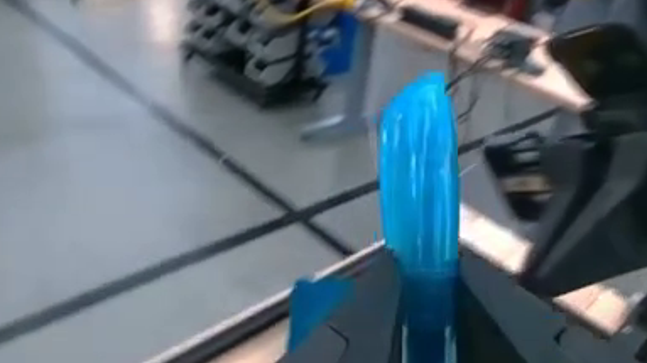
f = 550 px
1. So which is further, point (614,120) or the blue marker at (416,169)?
point (614,120)
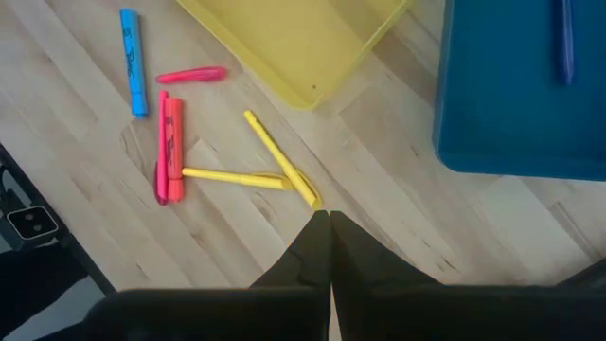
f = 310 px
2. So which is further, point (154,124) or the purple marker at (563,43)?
point (154,124)
